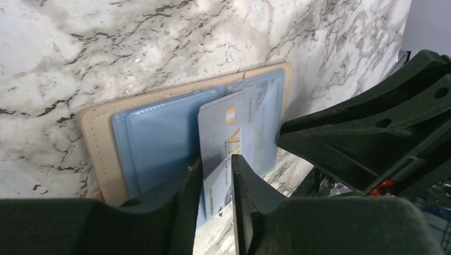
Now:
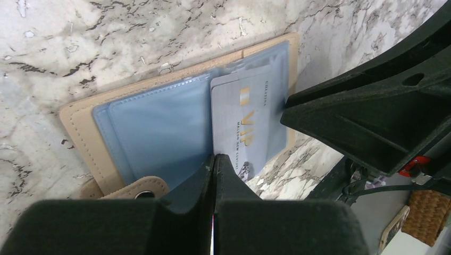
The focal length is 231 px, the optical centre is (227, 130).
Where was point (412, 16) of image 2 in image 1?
[372, 37]
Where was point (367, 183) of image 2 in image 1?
[331, 190]
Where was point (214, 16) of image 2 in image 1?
[202, 44]
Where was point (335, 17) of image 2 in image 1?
[311, 40]
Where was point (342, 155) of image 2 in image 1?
[312, 167]
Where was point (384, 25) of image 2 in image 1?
[351, 46]
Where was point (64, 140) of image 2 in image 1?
[37, 185]
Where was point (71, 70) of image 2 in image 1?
[46, 109]
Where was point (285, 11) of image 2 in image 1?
[268, 37]
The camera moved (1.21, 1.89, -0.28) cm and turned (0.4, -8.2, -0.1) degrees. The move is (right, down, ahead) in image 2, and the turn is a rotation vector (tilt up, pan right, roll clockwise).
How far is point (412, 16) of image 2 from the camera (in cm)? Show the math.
Same point in image 1: (372, 37)
Lens distortion: small
With the camera's turn undone = (372, 37) rotated by (-0.4, 8.2, 0.1) degrees = (423, 29)
Shift in y = 29 - 16 = 13 px
Pixels from centre = 29 - 130 = -101 px
Depth = (focal length * move down - pixels from centre * move ahead) / shift = (231 * 1.89 - (-101) * (-0.28)) / 13 = (436.59 - 28.28) / 13 = 408.31 / 13 = 31.4 cm
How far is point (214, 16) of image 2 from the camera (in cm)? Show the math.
Same point in image 1: (202, 44)
Lens distortion: small
With the camera's turn undone = (202, 44) rotated by (-0.4, 8.2, 0.1) degrees = (235, 46)
Shift in y = 46 - 16 = 30 px
Pixels from centre = 46 - 130 = -84 px
Depth = (focal length * move down - pixels from centre * move ahead) / shift = (231 * 1.89 - (-84) * (-0.28)) / 30 = (436.59 - 23.52) / 30 = 413.07 / 30 = 13.8 cm
